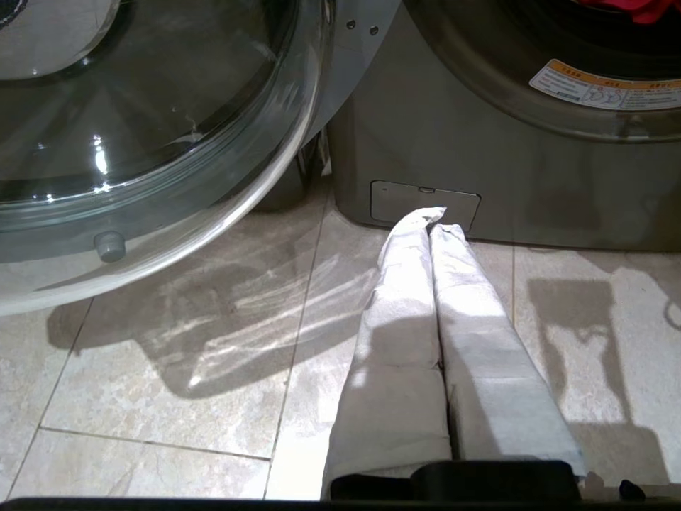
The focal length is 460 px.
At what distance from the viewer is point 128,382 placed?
27.76 inches

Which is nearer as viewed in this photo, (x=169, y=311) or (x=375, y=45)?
(x=375, y=45)

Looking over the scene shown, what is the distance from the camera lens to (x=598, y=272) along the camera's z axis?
2.421 feet

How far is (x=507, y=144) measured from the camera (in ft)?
1.803

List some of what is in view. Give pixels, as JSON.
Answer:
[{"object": "open door", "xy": [109, 142]}]

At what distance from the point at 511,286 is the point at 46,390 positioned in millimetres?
722

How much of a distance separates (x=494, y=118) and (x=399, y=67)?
0.415ft

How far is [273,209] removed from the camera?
80.6cm

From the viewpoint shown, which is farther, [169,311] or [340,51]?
[169,311]

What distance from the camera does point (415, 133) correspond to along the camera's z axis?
1.858ft

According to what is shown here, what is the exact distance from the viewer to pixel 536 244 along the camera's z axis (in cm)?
74.5

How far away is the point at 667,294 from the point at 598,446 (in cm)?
28.6

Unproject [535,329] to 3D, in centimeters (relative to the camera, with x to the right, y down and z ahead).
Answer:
(30.8, 11.7, 70.2)

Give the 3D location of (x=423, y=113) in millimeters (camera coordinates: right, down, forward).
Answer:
(98, -165, 535)

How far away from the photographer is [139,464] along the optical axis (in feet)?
2.150

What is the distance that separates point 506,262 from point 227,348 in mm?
470

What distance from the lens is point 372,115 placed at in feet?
1.821

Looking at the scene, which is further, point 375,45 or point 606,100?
point 606,100
